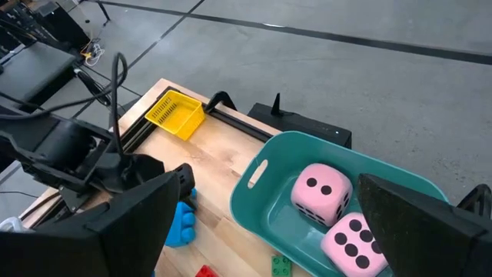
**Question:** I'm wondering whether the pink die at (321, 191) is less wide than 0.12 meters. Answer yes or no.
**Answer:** yes

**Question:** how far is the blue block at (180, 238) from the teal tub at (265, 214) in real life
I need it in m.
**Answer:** 0.178 meters

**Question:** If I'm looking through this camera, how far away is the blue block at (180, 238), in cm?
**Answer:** 49.9 centimeters

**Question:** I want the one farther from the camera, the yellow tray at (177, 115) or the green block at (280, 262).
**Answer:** the yellow tray

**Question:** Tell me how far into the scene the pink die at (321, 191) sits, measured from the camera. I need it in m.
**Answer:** 0.407 meters

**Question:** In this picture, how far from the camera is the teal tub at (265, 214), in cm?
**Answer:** 49.2 centimeters

